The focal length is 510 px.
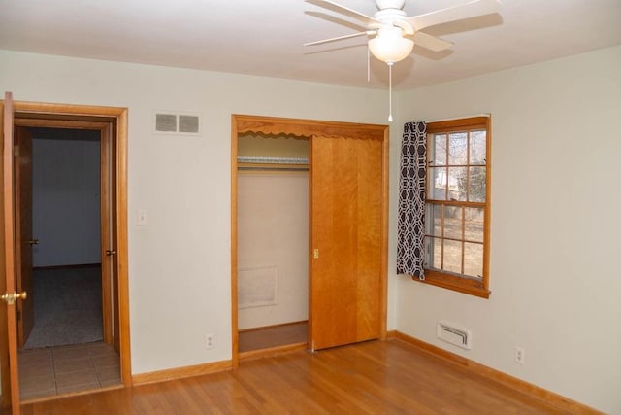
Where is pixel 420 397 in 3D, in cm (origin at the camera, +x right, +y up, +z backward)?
(81, -140, -375)

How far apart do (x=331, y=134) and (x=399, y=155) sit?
79 centimetres

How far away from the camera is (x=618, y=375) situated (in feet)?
10.8

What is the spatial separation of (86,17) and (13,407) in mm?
2039

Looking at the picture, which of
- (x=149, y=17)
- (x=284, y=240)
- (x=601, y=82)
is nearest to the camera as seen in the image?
(x=149, y=17)

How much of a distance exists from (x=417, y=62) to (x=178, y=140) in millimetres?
1947

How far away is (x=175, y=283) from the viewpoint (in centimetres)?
410

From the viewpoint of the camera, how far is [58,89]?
3.62 metres

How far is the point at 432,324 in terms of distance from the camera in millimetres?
4750

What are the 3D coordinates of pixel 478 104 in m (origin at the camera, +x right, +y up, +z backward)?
(1.39, 0.85, -4.21)

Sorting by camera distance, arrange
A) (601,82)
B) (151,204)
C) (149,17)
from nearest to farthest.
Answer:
(149,17), (601,82), (151,204)

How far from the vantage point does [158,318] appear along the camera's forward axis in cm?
405

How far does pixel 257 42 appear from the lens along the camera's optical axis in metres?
3.21

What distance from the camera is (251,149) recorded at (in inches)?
203

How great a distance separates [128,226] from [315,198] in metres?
1.66

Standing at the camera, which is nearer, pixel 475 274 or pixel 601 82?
pixel 601 82

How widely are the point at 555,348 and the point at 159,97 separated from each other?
3507 millimetres

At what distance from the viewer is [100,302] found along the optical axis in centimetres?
652

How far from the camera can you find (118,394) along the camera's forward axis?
3.80 metres

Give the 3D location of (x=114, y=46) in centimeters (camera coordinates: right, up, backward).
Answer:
(-128, 106, -334)

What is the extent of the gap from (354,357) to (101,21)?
3.38m

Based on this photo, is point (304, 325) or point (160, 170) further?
point (304, 325)

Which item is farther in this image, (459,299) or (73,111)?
(459,299)
